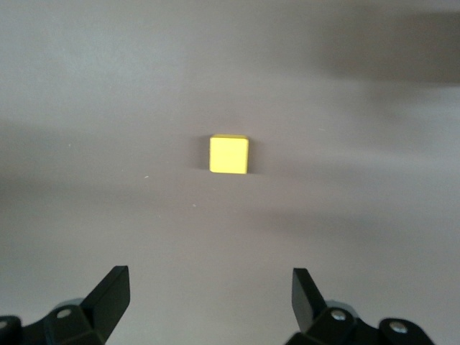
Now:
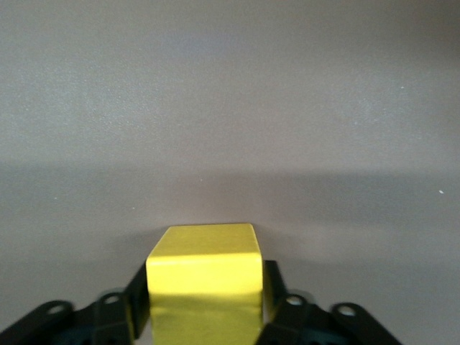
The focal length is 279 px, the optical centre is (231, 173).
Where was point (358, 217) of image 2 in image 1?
[286, 136]
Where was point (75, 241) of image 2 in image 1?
[176, 137]
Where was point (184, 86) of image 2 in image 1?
[222, 79]
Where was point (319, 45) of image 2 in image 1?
[276, 66]
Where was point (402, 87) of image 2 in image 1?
[308, 85]
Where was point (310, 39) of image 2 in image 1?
[273, 63]
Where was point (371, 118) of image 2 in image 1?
[295, 96]
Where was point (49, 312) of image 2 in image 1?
on the gripper
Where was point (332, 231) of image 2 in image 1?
[276, 140]
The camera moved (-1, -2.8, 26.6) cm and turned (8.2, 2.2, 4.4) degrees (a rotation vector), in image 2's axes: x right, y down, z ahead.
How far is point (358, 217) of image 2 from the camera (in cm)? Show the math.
In image 1: (286, 136)
Lens distortion: small
Without the rotation = (286, 136) rotated by (-8.2, -2.2, -4.4) degrees = (273, 173)
Shift in x = 273 - 358 = -85 px
Pixels from centre = 273 - 231 = 42 px
Depth = (focal length · move right - pixels from centre · move ahead) / shift = (279 · (-1) - 42 · 26.6) / (-85) = (-279 - 1117.2) / (-85) = -1396.2 / (-85) = 16.4 cm
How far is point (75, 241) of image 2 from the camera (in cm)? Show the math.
In image 1: (176, 137)
Lens distortion: small
Without the rotation = (176, 137) rotated by (-8.2, -2.2, -4.4) degrees = (164, 182)
Shift in x = 164 - 75 = 89 px
Pixels from centre = 164 - 231 = -67 px
Depth = (focal length · move right - pixels from centre · move ahead) / shift = (279 · (-1) - (-67) · 26.6) / 89 = (-279 - (-1782.2)) / 89 = 1503.2 / 89 = 16.9 cm
